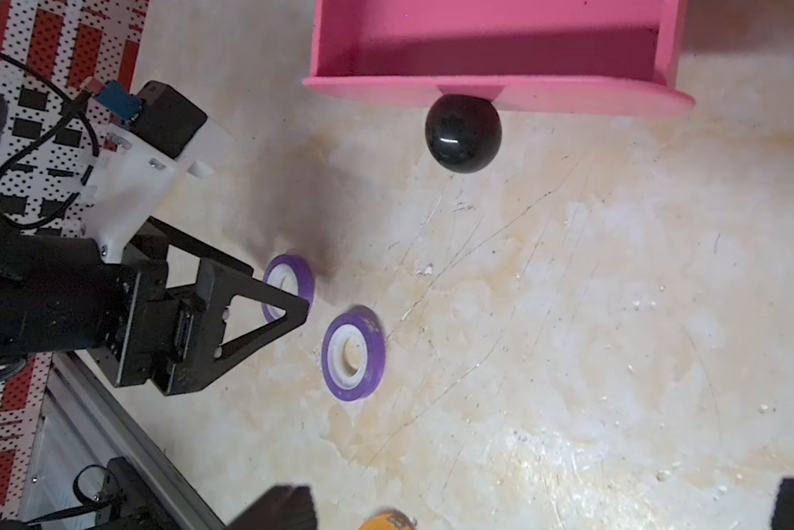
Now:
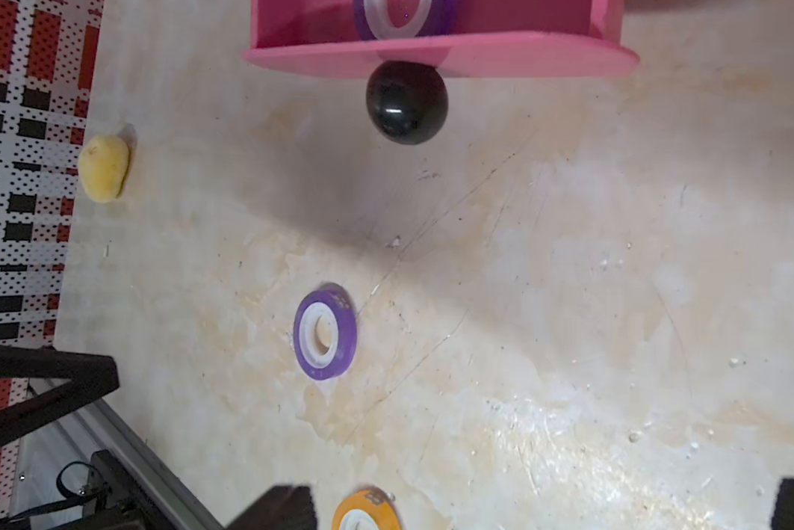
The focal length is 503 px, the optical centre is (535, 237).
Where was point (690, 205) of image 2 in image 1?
[724, 253]
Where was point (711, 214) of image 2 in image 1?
[745, 263]
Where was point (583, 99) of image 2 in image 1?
[621, 145]
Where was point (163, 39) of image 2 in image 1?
[202, 58]
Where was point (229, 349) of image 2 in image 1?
[254, 364]
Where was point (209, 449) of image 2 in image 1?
[228, 463]
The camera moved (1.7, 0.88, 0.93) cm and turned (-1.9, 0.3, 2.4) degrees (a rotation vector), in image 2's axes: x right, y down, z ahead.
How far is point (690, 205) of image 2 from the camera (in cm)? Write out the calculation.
In image 1: (724, 253)
Lens distortion: small
Corrected for the turn = (724, 253) rotated by (1.9, -0.3, -2.4) degrees = (721, 228)
Disparity in x = 721 - 690 = 31 px
Pixels from centre = 721 - 535 = 186 px
Depth = (focal length × move right - pixels from centre × move ahead) / disparity = (503 × 1.7 - 186 × 0.93) / 31 = (855.1 - 172.98) / 31 = 682.12 / 31 = 22.0 cm
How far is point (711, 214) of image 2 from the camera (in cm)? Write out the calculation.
In image 1: (745, 263)
Lens distortion: small
Corrected for the turn = (745, 263) rotated by (1.9, -0.3, -2.4) degrees = (742, 238)
Disparity in x = 742 - 711 = 31 px
Pixels from centre = 742 - 535 = 207 px
Depth = (focal length × move right - pixels from centre × move ahead) / disparity = (503 × 1.7 - 207 × 0.93) / 31 = (855.1 - 192.51) / 31 = 662.59 / 31 = 21.4 cm
